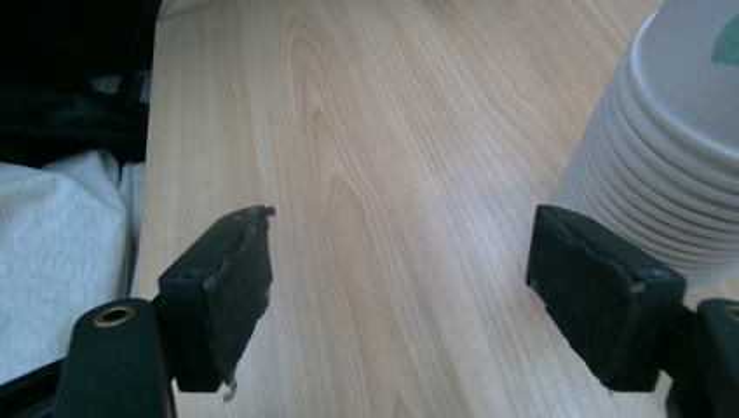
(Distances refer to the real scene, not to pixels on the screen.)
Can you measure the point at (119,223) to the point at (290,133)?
119 mm
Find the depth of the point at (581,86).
237 mm
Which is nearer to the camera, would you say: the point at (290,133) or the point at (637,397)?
The point at (637,397)
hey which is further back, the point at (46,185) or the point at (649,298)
The point at (46,185)
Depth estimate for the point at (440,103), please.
248 mm
